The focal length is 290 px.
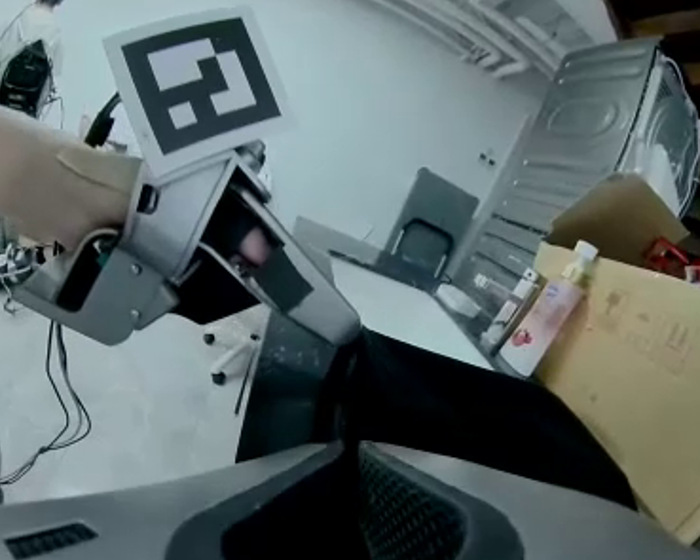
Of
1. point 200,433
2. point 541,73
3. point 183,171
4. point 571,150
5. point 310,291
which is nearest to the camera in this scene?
point 183,171

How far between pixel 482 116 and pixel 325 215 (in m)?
1.69

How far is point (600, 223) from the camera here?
0.51 metres

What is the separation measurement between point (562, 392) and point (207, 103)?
0.59 metres

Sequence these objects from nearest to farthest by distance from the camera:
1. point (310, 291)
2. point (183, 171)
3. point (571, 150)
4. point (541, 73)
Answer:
point (183, 171), point (310, 291), point (571, 150), point (541, 73)

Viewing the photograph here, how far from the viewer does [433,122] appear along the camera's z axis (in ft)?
7.44

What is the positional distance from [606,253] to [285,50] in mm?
2468

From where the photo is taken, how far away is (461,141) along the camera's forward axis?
2.35 metres

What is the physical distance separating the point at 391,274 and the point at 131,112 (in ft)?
2.21

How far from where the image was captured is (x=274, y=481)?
0.07m

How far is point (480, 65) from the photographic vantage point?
2.12 meters

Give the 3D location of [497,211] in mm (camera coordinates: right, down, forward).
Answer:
(607, -290, 1101)

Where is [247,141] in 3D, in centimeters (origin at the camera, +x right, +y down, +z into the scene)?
(-3.9, -5.4, 10.3)

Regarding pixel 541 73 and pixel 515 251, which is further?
pixel 541 73

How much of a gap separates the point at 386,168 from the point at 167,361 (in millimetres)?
2085

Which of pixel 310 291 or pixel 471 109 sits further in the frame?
pixel 471 109

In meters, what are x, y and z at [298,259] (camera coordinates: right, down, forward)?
(-0.025, -0.010, 0.139)

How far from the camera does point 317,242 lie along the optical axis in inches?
27.25

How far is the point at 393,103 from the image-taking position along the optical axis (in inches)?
85.78

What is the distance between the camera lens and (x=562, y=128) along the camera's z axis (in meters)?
0.87

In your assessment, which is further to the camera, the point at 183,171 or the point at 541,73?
the point at 541,73

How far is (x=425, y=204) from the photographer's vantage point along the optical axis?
241.5 centimetres

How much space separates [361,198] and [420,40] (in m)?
1.47
